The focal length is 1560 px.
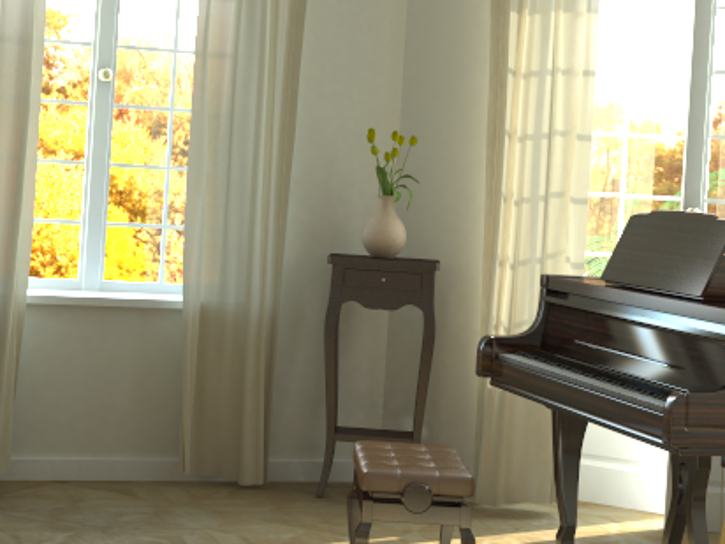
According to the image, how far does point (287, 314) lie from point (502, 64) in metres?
1.59

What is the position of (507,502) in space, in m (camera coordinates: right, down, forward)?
(0.67, 1.06, 7.35)

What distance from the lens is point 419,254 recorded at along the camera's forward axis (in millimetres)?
7666

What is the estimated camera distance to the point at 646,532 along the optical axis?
7.04 meters

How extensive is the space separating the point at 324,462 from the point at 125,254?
4.65 feet

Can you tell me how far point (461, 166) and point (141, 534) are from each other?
7.90 ft

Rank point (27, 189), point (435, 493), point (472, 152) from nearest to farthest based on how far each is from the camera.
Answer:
point (435, 493)
point (27, 189)
point (472, 152)

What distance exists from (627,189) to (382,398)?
5.16 ft

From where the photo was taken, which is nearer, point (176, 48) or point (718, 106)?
point (718, 106)

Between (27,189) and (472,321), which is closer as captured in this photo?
(27,189)

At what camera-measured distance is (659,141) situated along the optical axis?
293 inches

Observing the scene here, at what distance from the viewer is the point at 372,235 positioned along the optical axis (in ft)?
23.9

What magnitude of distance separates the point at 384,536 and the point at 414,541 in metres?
0.14

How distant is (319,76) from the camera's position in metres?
7.55

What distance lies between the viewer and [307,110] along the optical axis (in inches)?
297

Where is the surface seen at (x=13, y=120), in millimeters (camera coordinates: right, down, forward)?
(-1560, -675, 6891)

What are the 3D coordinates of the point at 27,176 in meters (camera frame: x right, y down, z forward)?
(-1.51, -0.43, 6.98)

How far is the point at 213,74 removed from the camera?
23.8 ft

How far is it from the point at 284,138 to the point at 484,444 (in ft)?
5.61

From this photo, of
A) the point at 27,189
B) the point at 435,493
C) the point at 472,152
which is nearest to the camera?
the point at 435,493

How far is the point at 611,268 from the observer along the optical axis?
5741 mm

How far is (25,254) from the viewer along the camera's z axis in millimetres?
7012

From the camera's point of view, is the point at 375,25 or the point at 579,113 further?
the point at 375,25
